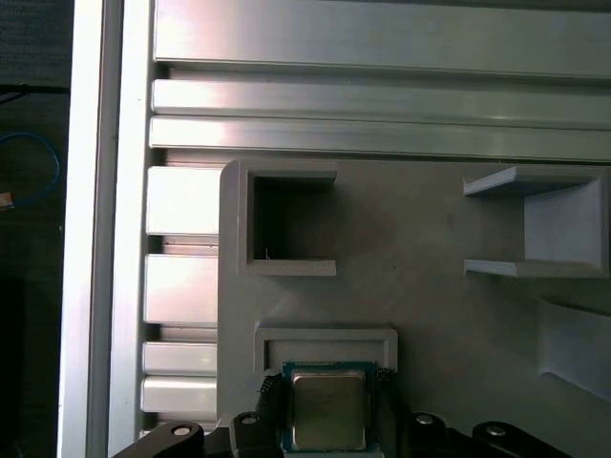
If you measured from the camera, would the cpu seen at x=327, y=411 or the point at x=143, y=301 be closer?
The cpu seen at x=327, y=411, it seems.

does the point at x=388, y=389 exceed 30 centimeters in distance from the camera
nope

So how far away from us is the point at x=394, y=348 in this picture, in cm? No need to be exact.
Close to 15 centimeters.

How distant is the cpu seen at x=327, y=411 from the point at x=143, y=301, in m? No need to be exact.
0.09 meters or so.

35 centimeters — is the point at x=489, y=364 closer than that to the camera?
yep

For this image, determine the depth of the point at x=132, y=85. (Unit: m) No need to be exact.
About 0.17 meters from the camera.

